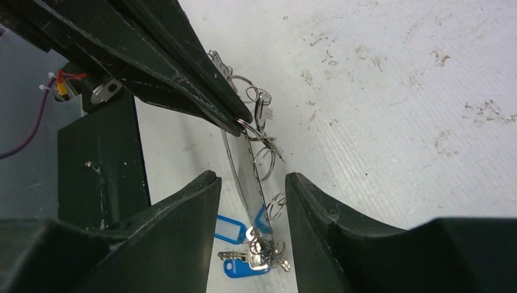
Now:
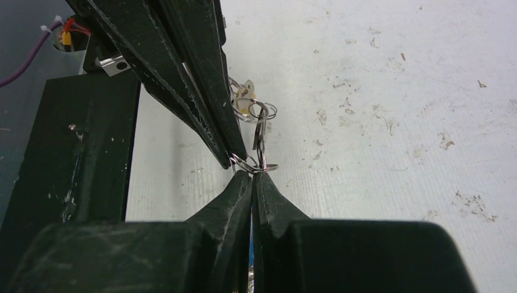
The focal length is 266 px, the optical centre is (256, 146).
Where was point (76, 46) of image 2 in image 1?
[72, 93]
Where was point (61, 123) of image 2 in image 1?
[79, 164]
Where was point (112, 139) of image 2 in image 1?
[125, 163]
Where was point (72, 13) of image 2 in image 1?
[63, 63]
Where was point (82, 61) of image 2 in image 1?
[81, 103]
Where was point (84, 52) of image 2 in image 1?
[80, 95]
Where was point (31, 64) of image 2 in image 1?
[41, 122]
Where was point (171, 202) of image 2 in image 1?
hidden
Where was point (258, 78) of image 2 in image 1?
[237, 63]
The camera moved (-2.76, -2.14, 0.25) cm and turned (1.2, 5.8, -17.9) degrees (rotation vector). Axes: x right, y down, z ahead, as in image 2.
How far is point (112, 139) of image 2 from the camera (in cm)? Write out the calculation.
Match in image 1: (125, 163)
Lens distortion: small
With the camera's turn undone = (125, 163) rotated by (-1.2, -5.8, 17.9) degrees = (90, 122)
Shift in x = 90 - 112 = -22 px
Pixels from centre = 90 - 256 = -166 px
Depth = (focal length * move right - pixels from centre * move ahead) / shift = (266 * (-2.76) - (-166) * 0.25) / (-22) = (-734.16 - (-41.5)) / (-22) = -692.66 / (-22) = 31.5 cm
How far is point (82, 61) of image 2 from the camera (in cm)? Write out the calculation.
Match in image 1: (81, 103)
Lens distortion: small
With the camera's turn undone = (81, 103) rotated by (-1.2, -5.8, 17.9) degrees = (64, 46)
Shift in x = 64 - 82 = -18 px
Pixels from centre = 64 - 256 = -192 px
Depth = (focal length * move right - pixels from centre * move ahead) / shift = (266 * (-2.76) - (-192) * 0.25) / (-18) = (-734.16 - (-48)) / (-18) = -686.16 / (-18) = 38.1 cm
